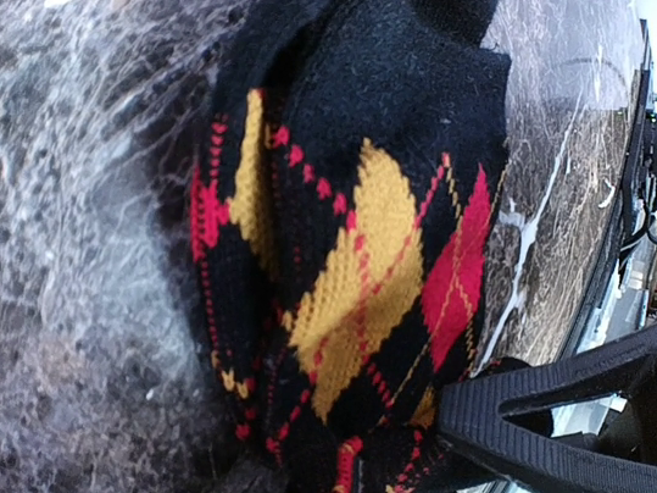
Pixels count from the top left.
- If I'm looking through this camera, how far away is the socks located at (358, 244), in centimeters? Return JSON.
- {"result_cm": 7.0}
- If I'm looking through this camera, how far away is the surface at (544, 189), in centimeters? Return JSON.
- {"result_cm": 16.0}
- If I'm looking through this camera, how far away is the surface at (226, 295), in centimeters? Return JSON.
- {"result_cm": 6.4}
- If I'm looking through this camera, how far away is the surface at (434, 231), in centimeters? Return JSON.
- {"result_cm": 8.4}
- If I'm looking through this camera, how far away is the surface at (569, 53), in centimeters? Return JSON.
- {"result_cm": 16.8}
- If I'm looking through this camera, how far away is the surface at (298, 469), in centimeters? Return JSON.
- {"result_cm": 7.4}
